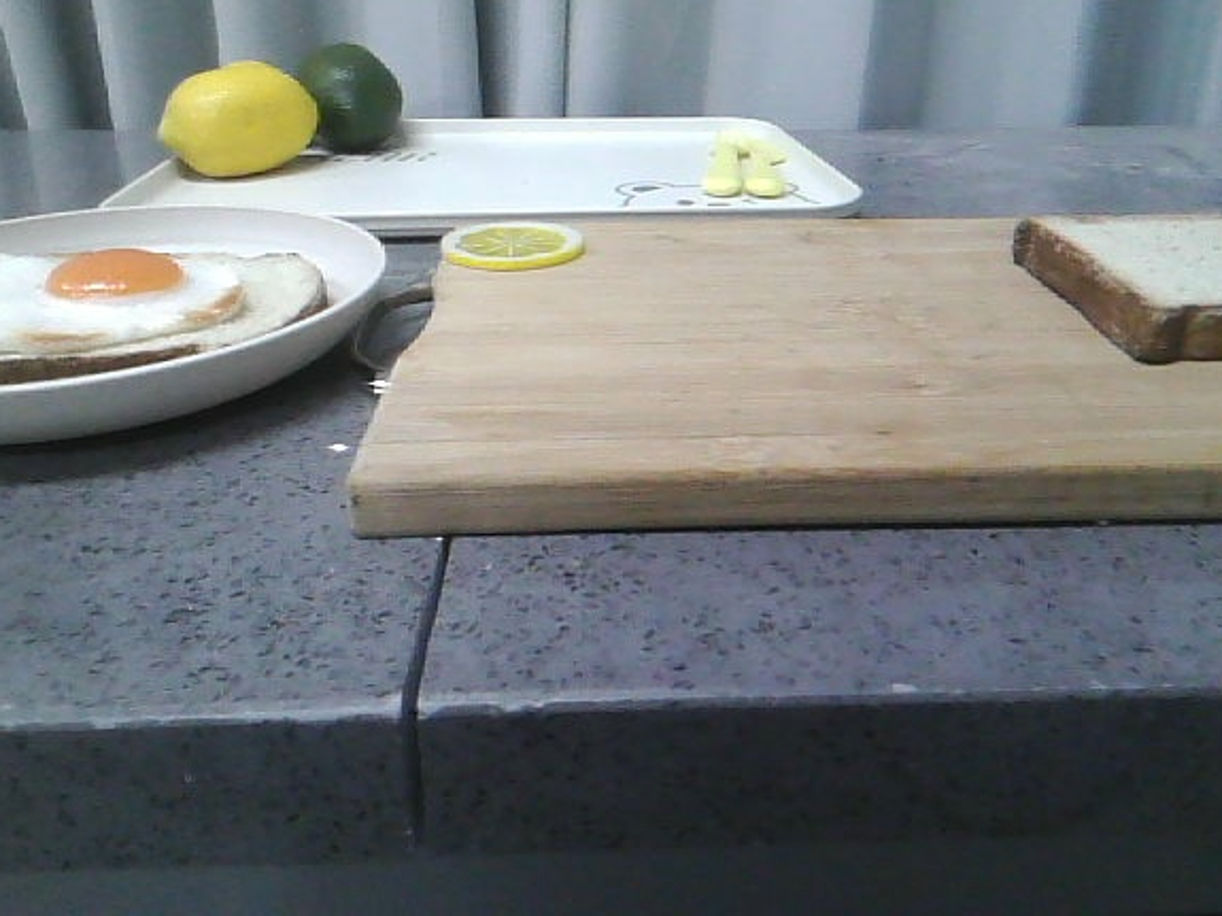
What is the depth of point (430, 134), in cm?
72.8
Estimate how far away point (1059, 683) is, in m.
0.210
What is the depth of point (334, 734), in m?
0.204
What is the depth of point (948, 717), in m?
0.211
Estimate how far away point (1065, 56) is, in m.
0.797
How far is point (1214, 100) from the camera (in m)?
0.799
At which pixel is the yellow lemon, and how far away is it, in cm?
(226, 120), 58.3 cm
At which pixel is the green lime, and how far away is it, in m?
(358, 98), 0.650 m
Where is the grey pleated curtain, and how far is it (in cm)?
(79, 13), 85.2 cm
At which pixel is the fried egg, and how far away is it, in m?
(71, 296), 0.339 m
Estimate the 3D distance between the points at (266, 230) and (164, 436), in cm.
15.1
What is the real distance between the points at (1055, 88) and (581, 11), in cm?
36.8
